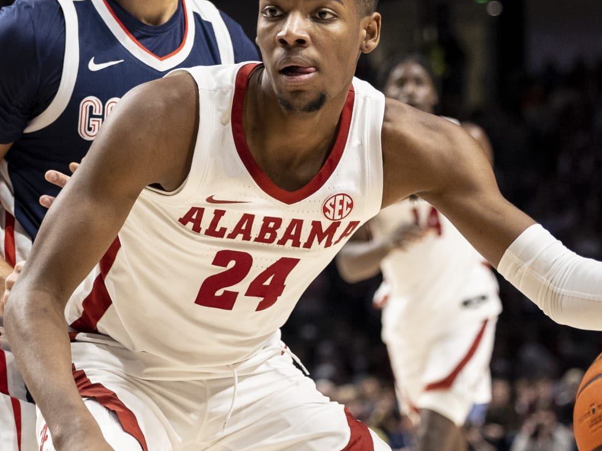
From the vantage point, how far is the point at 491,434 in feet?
38.8

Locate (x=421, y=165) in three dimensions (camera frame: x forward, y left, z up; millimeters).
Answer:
(3048, -304, 152)

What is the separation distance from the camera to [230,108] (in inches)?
115

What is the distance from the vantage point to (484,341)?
5994 millimetres

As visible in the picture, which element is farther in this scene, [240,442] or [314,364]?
[314,364]

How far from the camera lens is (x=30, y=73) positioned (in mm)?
3129

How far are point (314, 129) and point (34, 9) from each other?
2.78 ft

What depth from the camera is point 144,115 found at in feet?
9.05

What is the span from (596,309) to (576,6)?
677 inches

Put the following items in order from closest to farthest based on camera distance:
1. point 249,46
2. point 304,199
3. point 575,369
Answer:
1. point 304,199
2. point 249,46
3. point 575,369

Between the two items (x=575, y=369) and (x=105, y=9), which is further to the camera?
(x=575, y=369)

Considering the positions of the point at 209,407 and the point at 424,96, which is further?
the point at 424,96

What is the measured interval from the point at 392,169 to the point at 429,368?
2922mm

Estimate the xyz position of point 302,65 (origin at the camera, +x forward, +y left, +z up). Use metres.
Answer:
(2.85, 0.00, 0.38)

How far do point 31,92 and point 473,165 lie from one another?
116cm

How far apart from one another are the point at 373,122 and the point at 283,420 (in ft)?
2.57

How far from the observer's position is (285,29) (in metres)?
2.85

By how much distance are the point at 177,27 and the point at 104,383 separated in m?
1.06

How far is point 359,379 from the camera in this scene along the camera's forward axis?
45.0ft

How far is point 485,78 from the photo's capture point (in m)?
19.0

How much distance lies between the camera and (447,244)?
6112 mm

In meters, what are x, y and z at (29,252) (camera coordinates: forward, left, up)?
(3.04, 0.68, -0.07)

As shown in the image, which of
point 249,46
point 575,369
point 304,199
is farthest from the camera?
point 575,369
